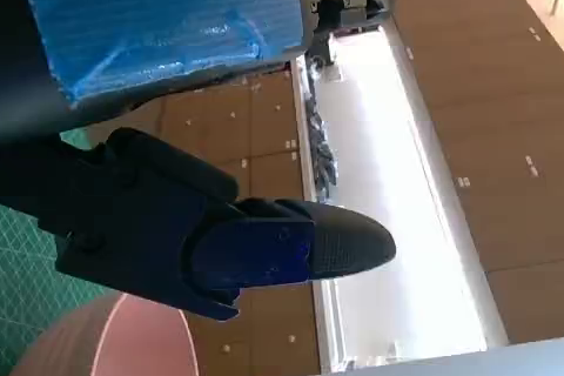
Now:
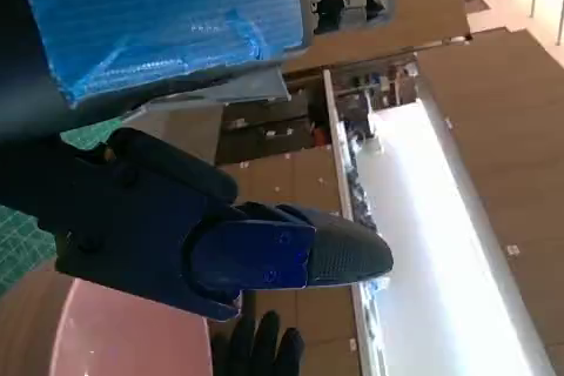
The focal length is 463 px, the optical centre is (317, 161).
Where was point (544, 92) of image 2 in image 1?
[506, 26]
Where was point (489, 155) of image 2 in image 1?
[447, 88]
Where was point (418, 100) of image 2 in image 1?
[381, 28]
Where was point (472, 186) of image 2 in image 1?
[429, 118]
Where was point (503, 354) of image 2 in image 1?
[447, 278]
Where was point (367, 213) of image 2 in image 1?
[323, 142]
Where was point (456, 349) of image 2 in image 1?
[404, 274]
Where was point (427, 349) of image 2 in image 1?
[376, 274]
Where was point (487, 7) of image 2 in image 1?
out of view
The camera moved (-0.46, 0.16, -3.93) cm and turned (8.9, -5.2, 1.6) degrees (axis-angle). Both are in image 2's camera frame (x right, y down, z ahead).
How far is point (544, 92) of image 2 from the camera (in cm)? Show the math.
Same point in image 1: (506, 26)
Lens distortion: small
With the camera's turn undone = (506, 26) rotated by (-8.9, 5.2, -1.6) degrees = (547, 92)
Parallax in x = 547 - 544 = 3 px, too small to triangulate
Estimated depth ≈ 278.3 cm
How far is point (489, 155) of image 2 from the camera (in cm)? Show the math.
Same point in image 1: (447, 88)
Lens distortion: small
With the camera's turn undone = (447, 88) rotated by (-8.9, 5.2, -1.6) degrees = (491, 155)
Parallax in x = 491 - 489 = 2 px, too small to triangulate
Estimated depth ≈ 249.7 cm
